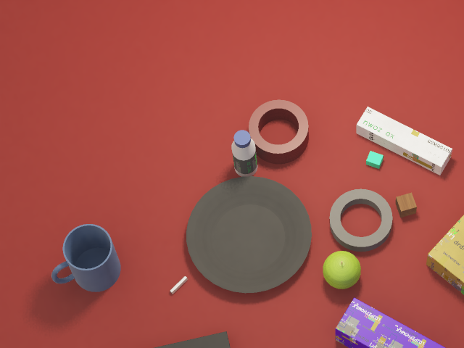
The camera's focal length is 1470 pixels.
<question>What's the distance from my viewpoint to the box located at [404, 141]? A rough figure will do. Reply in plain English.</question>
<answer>From the viewpoint of this photo, the box located at [404, 141] is 9 feet away.</answer>
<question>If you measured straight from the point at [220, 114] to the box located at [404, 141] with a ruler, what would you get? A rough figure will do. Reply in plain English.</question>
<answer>Going straight from the point at [220, 114] to the box located at [404, 141] covers 1 foot.</answer>
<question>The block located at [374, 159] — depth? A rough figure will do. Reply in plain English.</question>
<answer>Judging by eye, the block located at [374, 159] is 9 feet from the camera.</answer>
